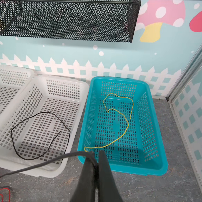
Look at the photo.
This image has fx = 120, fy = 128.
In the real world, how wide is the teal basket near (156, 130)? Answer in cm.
Approximately 26.7 cm.
